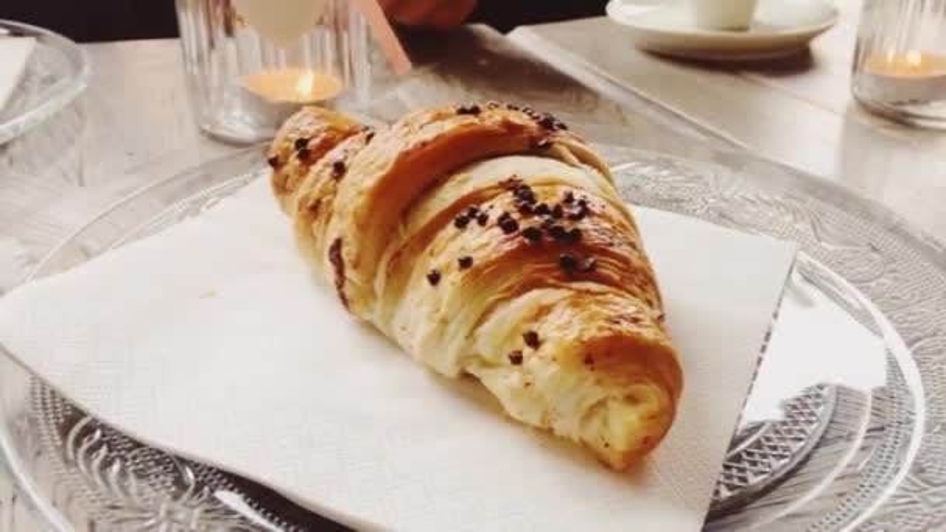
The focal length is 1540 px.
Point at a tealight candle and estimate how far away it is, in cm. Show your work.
Location: (294, 86)
Edge pixels: (246, 83), (341, 87)
Size in the image = sqrt((341 - 246)**2 + (87 - 83)**2) = 95 px
Real size ~ 3.9 cm
Distance = focal length * real size / size in the image = 1540 * 3.9 / 95 = 63.2 cm
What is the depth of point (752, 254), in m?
0.471
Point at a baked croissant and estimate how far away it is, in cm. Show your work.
Location: (490, 262)
Edge pixels: (294, 115), (674, 402)
Size in the image = sqrt((674 - 294)**2 + (402 - 115)**2) = 476 px
Real size ~ 12.9 cm
Distance = focal length * real size / size in the image = 1540 * 12.9 / 476 = 41.7 cm
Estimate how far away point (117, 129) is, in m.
0.624
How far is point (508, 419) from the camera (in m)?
0.407
